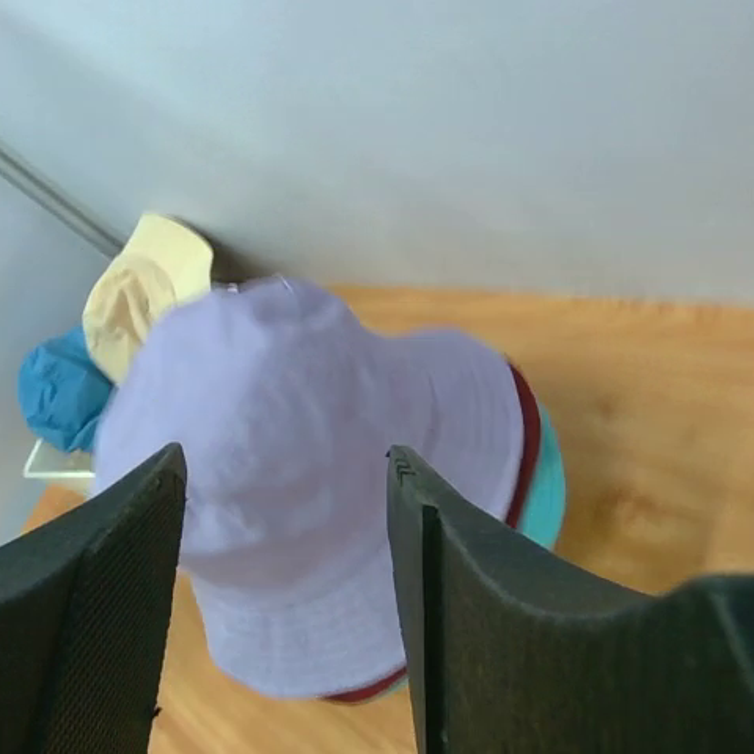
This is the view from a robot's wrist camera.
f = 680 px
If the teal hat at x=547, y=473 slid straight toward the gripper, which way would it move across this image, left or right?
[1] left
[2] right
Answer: [1] left
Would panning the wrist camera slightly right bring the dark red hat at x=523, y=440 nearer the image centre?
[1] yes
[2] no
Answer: [1] yes
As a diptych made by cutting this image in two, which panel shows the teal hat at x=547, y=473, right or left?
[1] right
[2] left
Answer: [1] right
